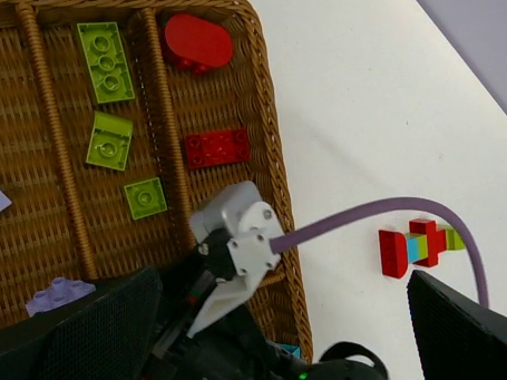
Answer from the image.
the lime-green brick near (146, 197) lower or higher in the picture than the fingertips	higher
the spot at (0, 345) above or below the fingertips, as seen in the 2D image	below
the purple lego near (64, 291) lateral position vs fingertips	left by 16.6 centimetres
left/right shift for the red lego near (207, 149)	left by 8.6 centimetres
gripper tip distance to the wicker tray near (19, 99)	32.5 centimetres
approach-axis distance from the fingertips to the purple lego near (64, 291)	7.8 centimetres
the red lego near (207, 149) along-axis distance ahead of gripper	24.1 centimetres
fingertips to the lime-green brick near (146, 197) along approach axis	18.8 centimetres
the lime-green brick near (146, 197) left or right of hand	left
